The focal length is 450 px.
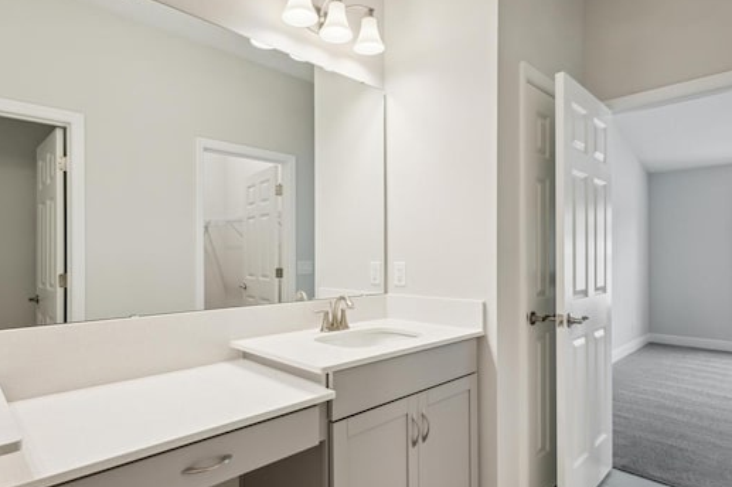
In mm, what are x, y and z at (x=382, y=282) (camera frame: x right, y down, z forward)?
(83, 202, 2288)

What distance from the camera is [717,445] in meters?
2.87

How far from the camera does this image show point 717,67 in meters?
2.28

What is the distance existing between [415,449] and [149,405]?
0.92 m

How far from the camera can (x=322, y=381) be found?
1347mm

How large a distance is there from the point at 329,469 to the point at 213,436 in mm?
435

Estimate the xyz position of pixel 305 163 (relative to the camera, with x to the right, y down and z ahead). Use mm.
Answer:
(-280, -360, 2035)

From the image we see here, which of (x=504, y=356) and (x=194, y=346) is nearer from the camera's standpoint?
(x=194, y=346)

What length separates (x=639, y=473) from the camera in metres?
2.51

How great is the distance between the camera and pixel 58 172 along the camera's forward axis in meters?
1.32

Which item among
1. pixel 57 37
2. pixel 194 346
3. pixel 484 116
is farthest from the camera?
pixel 484 116

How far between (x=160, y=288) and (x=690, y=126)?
5388 millimetres

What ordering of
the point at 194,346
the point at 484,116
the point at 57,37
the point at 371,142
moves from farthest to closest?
the point at 371,142 > the point at 484,116 > the point at 194,346 > the point at 57,37

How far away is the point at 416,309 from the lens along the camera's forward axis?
2161mm

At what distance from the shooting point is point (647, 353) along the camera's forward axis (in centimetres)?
556

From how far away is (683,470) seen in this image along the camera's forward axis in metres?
2.53

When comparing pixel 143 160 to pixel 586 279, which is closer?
pixel 143 160

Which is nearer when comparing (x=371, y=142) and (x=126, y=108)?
(x=126, y=108)

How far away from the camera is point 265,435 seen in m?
1.13

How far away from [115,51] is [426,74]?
132 centimetres

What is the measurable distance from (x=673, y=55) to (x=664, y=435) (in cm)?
237

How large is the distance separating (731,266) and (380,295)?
5.61 metres

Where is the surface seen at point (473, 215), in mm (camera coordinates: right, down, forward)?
(462, -117, 1967)
